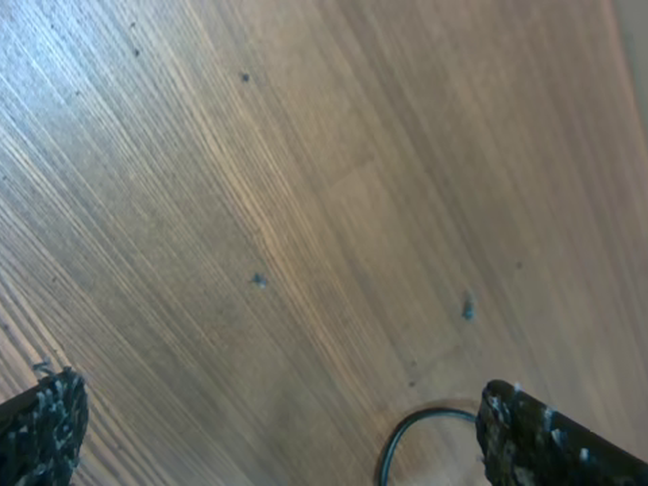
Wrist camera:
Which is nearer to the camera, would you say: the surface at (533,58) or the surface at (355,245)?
surface at (355,245)

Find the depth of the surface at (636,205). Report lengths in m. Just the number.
0.446

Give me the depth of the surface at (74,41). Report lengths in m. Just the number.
0.214

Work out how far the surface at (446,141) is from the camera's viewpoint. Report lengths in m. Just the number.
0.331

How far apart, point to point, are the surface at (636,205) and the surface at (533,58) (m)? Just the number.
0.191

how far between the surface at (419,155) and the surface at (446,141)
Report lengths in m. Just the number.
0.027

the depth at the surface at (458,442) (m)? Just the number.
0.363

